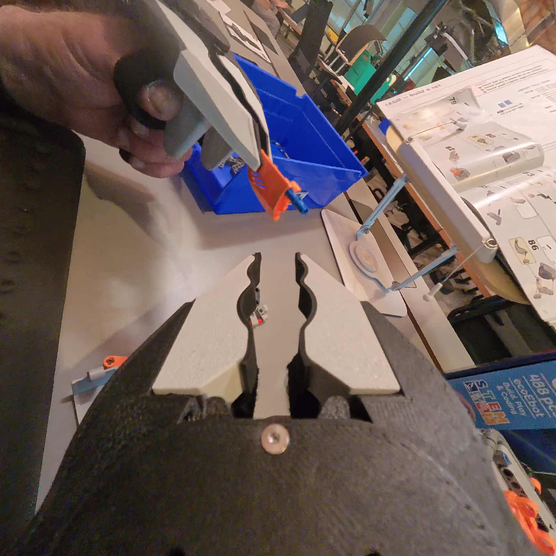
[request] Order the surface at column 331, row 304 and the surface at column 394, row 211 by distance to the camera: which is closest?
[reply] the surface at column 331, row 304
[request] Okay, how far behind the surface at column 150, row 329 does the surface at column 297, row 232 sit? Report lengths in millimeters.
[reply] approx. 193 mm
[request] Which of the surface at column 270, row 90 and the surface at column 431, row 186 is at the front, depth-wise?
[reply] the surface at column 431, row 186
[request] From this vantage point, how far off is the surface at column 523, row 253? Report lengths in millimeters.
[reply] approx. 261 mm
[request] I need the actual distance from the surface at column 431, row 186 to the surface at column 331, row 304, not the on-screen one. Report lengths in millimeters.
[reply] approx. 326 mm
